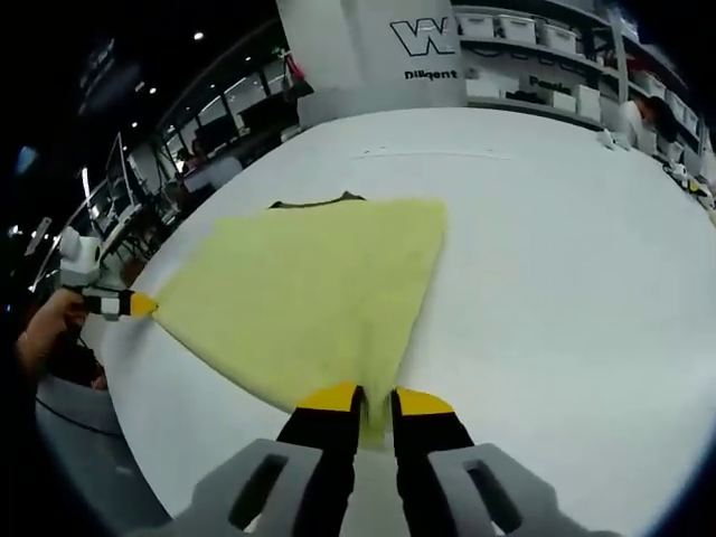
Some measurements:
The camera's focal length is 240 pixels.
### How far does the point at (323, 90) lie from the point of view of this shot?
Roughly 164.3 cm.

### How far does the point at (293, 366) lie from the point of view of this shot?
Roughly 14.2 cm.

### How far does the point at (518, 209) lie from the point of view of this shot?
Roughly 20.6 cm.

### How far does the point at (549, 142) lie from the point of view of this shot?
Roughly 34.4 cm.

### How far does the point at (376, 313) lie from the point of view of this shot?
Roughly 15.2 cm.

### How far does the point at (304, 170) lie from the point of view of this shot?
Roughly 42.0 cm.

